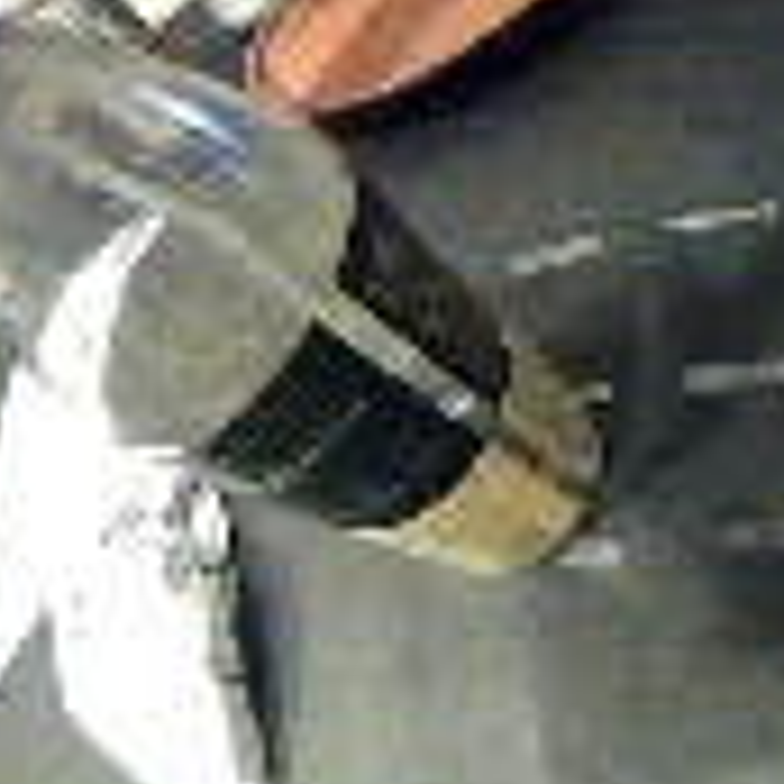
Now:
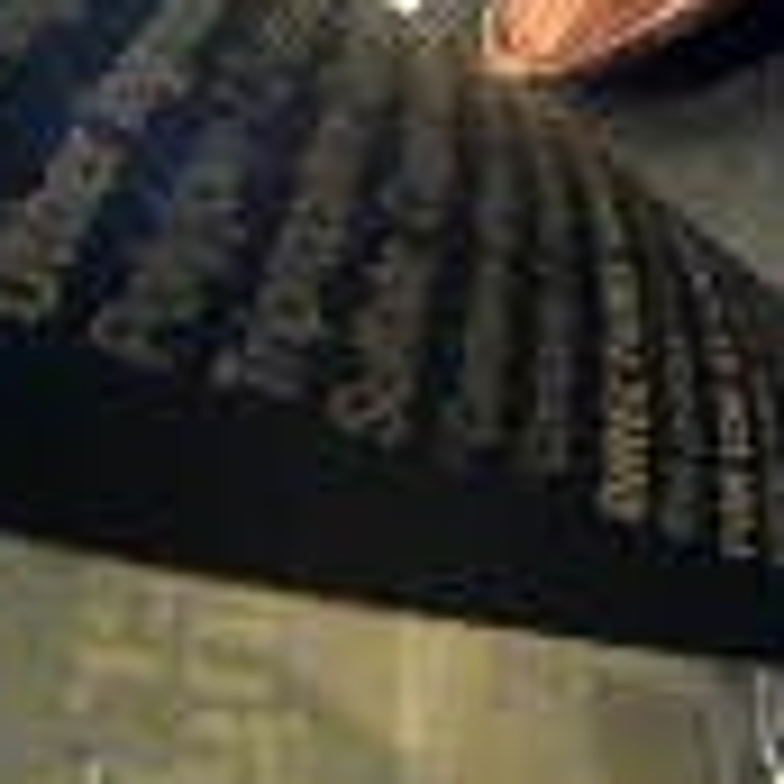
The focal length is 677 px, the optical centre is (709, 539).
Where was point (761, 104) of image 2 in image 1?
[444, 144]
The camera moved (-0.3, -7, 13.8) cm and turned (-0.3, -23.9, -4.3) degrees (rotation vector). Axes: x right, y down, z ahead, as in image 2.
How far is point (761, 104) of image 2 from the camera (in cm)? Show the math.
Match in image 1: (444, 144)
Lens distortion: too large to triangulate
Depth ≈ 21.4 cm
